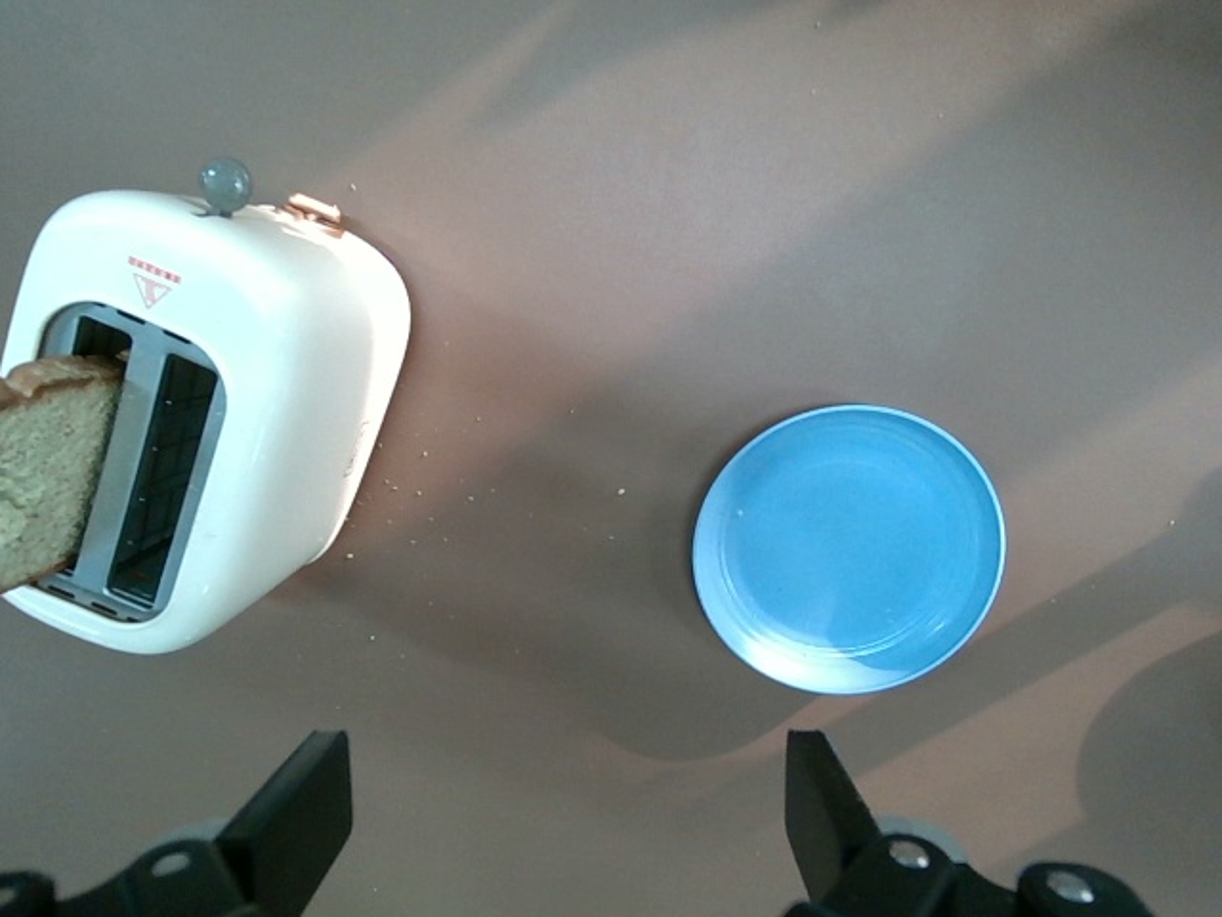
<question>Swinging the camera to the right, is the toaster lost from view later or earlier than the middle of the current shot?</question>
<answer>earlier</answer>
<question>If a hand at the photo's centre reaches for the toaster, does it go left or right?</question>
<answer>left</answer>
